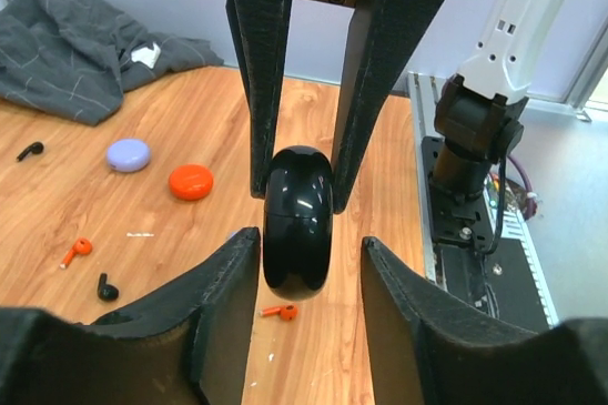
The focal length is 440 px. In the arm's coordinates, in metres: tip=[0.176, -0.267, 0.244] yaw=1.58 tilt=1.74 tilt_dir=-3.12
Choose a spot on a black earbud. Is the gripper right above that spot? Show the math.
Black earbud: pixel (107, 291)
Going straight down, the gripper lands at: (307, 240)
Offset right in the picture ≈ -0.164 m
Offset up in the picture ≈ 0.125 m, ignoring height (the point only appears below the landing spot because of the viewpoint)
Picture right, in the arm's axes = (cos(yaw), sin(yaw)) = (cos(1.58), sin(1.58)) = (-0.009, 1.000)
Picture up, in the arm's axes = (-sin(yaw), cos(yaw)) = (-1.000, -0.009)
Move = offset right · picture right + offset up · picture up = -0.164 · (-0.009, 1.000) + 0.125 · (-1.000, -0.009) = (-0.124, -0.165) m
Target = tip + move = (0.176, -0.267) + (-0.124, -0.165) = (0.052, -0.432) m
Distance to move = √((-0.124)² + (-0.165)²) = 0.206 m
Lined up (within 0.02 m)? 0.206 ≥ 0.02, so no
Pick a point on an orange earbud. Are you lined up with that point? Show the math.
Orange earbud: pixel (82, 246)
Going straight down, the gripper lands at: (307, 240)
Offset right in the picture ≈ -0.203 m
Offset up in the picture ≈ 0.170 m
Picture right, in the arm's axes = (cos(yaw), sin(yaw)) = (cos(1.58), sin(1.58)) = (-0.009, 1.000)
Picture up, in the arm's axes = (-sin(yaw), cos(yaw)) = (-1.000, -0.009)
Move = offset right · picture right + offset up · picture up = -0.203 · (-0.009, 1.000) + 0.170 · (-1.000, -0.009) = (-0.168, -0.205) m
Target = tip + move = (0.176, -0.267) + (-0.168, -0.205) = (0.008, -0.472) m
Distance to move = √((-0.168)² + (-0.205)²) = 0.265 m
Lined up (within 0.02 m)? 0.265 ≥ 0.02, so no
